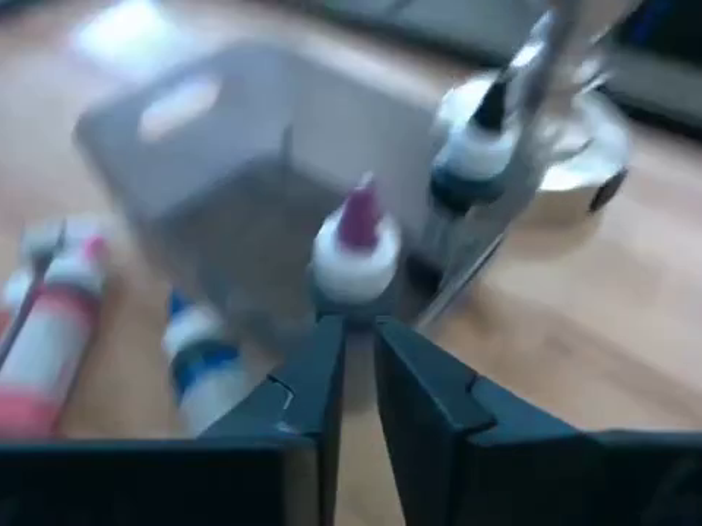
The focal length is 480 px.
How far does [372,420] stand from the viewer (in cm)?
21.9

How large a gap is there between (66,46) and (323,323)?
1.508 feet

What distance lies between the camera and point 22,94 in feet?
1.20

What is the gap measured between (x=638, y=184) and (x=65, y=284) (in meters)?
0.37

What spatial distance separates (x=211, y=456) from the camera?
0.112 feet

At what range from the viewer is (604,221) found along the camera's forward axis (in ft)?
1.03

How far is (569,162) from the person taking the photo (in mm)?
298

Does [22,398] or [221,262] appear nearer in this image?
[22,398]

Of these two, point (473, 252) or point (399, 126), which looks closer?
point (473, 252)

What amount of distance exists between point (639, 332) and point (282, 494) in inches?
10.89

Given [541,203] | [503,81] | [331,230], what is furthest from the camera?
[541,203]

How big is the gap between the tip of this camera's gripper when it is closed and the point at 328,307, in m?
0.06

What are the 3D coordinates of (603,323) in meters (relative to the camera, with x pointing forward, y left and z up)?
(0.263, -0.135, -0.033)

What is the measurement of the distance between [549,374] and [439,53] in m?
0.32

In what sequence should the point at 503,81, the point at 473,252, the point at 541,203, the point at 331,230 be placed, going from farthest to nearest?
the point at 541,203 > the point at 473,252 > the point at 503,81 > the point at 331,230

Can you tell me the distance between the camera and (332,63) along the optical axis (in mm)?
421

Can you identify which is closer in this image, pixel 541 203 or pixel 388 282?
pixel 388 282

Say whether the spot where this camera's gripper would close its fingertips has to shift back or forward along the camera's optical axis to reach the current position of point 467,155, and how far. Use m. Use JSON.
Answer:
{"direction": "forward", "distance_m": 0.091}

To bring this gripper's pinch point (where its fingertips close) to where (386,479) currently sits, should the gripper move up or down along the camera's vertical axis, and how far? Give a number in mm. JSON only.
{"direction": "down", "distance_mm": 74}

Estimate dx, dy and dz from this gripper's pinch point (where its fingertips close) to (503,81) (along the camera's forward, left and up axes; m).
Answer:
(0.081, -0.056, 0.090)

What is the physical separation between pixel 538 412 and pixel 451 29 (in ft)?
1.49

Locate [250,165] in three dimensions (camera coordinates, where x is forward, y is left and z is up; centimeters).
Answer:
(32.5, 6.9, 6.7)

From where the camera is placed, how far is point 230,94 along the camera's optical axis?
303 mm

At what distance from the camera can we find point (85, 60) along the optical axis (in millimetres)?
403

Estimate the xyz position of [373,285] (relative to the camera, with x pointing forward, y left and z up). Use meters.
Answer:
(0.156, -0.007, -0.007)

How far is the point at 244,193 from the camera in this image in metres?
0.31

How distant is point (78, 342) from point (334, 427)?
206mm
